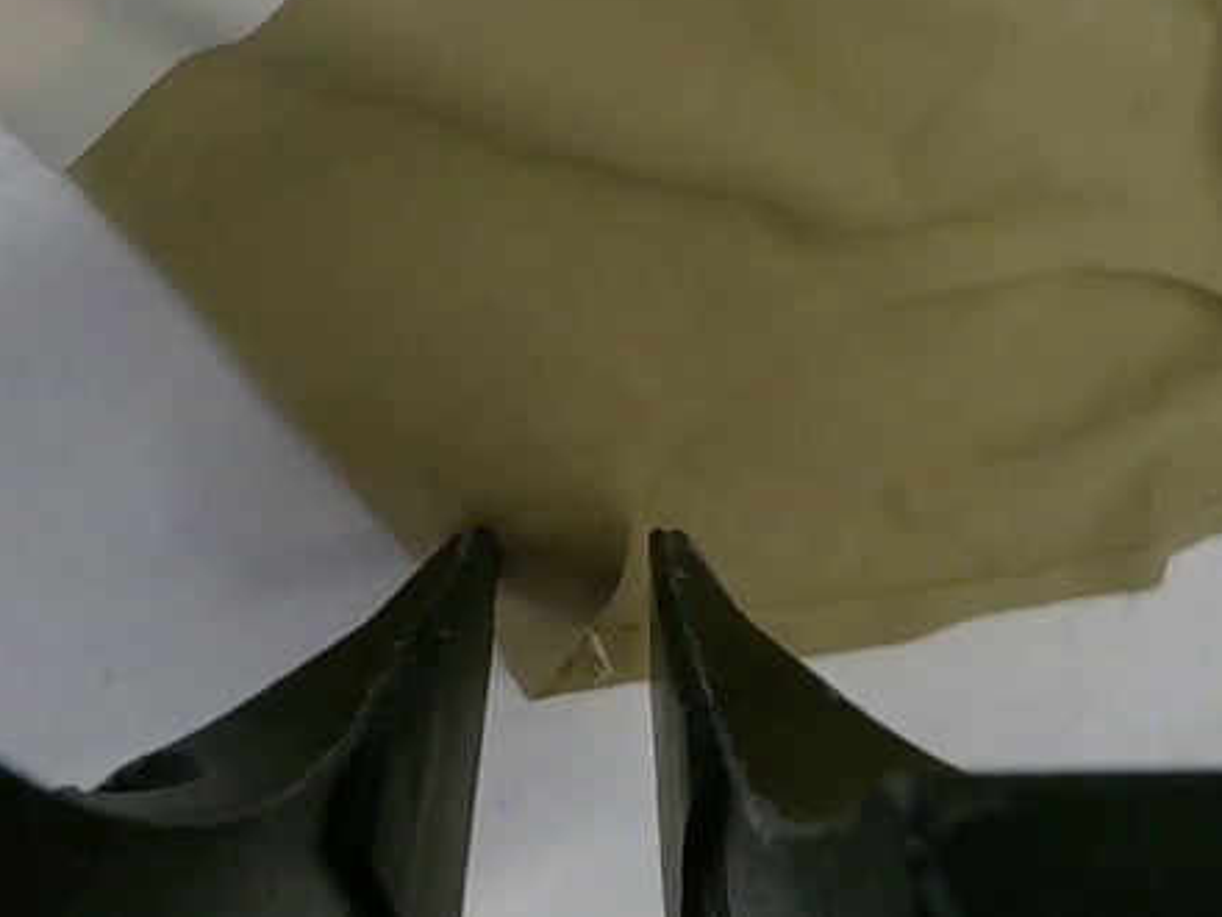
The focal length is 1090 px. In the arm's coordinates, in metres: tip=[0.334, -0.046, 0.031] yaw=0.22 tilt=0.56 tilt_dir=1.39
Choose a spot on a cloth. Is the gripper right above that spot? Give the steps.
Cloth: at (879, 134)
Spot straight below the gripper: (552, 492)
Error right in the picture ~ 0.050 m
Error up in the picture ~ 0.052 m
Picture right, in the arm's axes = (cos(yaw), sin(yaw)) = (cos(0.22), sin(0.22)) = (0.976, 0.218)
Picture up, in the arm's axes = (-sin(yaw), cos(yaw)) = (-0.218, 0.976)
Move = error right * picture right + error up * picture up = 0.050 * (0.976, 0.218) + 0.052 * (-0.218, 0.976) = (0.037, 0.062) m
New position = tip + move = (0.334, -0.046) + (0.037, 0.062) = (0.371, 0.016) m
Length of the move = sqrt(0.037**2 + 0.062**2) = 0.072 m
Lined up (within 0.02 m)? 0.072 >= 0.02, so no
